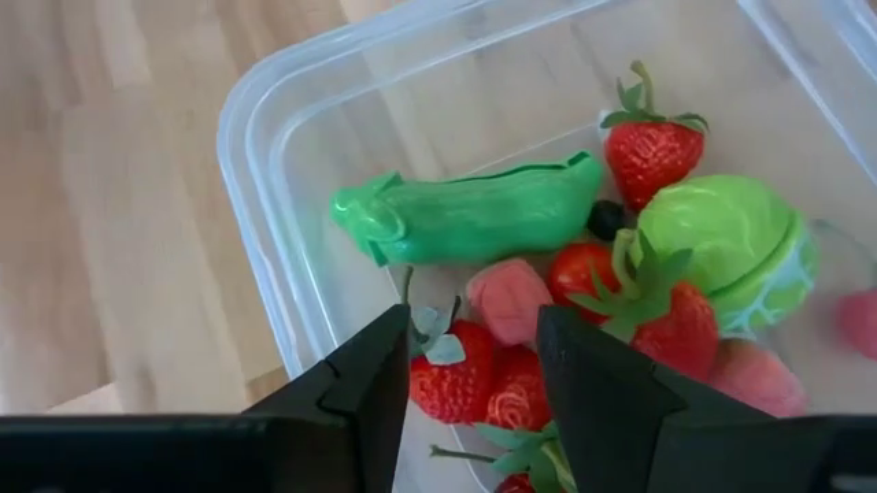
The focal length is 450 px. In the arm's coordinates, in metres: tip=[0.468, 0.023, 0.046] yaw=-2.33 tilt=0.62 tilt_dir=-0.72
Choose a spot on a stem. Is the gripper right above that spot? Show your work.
Stem: pixel (436, 452)
Going straight down, the gripper lands at: (476, 340)
Offset right in the picture ≈ -0.014 m
Offset up in the picture ≈ -0.037 m
Picture right, in the arm's axes = (cos(yaw), sin(yaw)) = (cos(-2.33), sin(-2.33)) = (-0.688, -0.725)
Picture up, in the arm's axes = (-sin(yaw), cos(yaw)) = (0.725, -0.688)
Move = offset right · picture right + offset up · picture up = -0.014 · (-0.688, -0.725) + (-0.037) · (0.725, -0.688) = (-0.017, 0.036) m
Goal = tip + move = (0.468, 0.023) + (-0.017, 0.036) = (0.451, 0.059) m
Distance to move = √((-0.017)² + 0.036²) = 0.040 m
Lined up (within 0.02 m)? 0.040 ≥ 0.02, so no
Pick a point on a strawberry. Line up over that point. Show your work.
Strawberry: pixel (518, 411)
Going straight down, the gripper lands at: (476, 340)
Offset right in the picture ≈ 0.013 m
Offset up in the picture ≈ -0.022 m
Picture right, in the arm's axes = (cos(yaw), sin(yaw)) = (cos(-2.33), sin(-2.33)) = (-0.688, -0.725)
Picture up, in the arm's axes = (-sin(yaw), cos(yaw)) = (0.725, -0.688)
Move = offset right · picture right + offset up · picture up = 0.013 · (-0.688, -0.725) + (-0.022) · (0.725, -0.688) = (-0.025, 0.006) m
Goal = tip + move = (0.468, 0.023) + (-0.025, 0.006) = (0.443, 0.029) m
Distance to move = √((-0.025)² + 0.006²) = 0.026 m
Lined up before moving (within 0.02 m)? 0.026 ≥ 0.02, so no
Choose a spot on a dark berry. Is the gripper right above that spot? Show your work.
Dark berry: pixel (607, 219)
Going straight down, the gripper lands at: (476, 340)
Offset right in the picture ≈ 0.049 m
Offset up in the picture ≈ 0.043 m
Picture right, in the arm's axes = (cos(yaw), sin(yaw)) = (cos(-2.33), sin(-2.33)) = (-0.688, -0.725)
Picture up, in the arm's axes = (-sin(yaw), cos(yaw)) = (0.725, -0.688)
Move = offset right · picture right + offset up · picture up = 0.049 · (-0.688, -0.725) + 0.043 · (0.725, -0.688) = (-0.003, -0.065) m
Goal = tip + move = (0.468, 0.023) + (-0.003, -0.065) = (0.465, -0.042) m
Distance to move = √((-0.003)² + (-0.065)²) = 0.065 m
Lined up (within 0.02 m)? 0.065 ≥ 0.02, so no
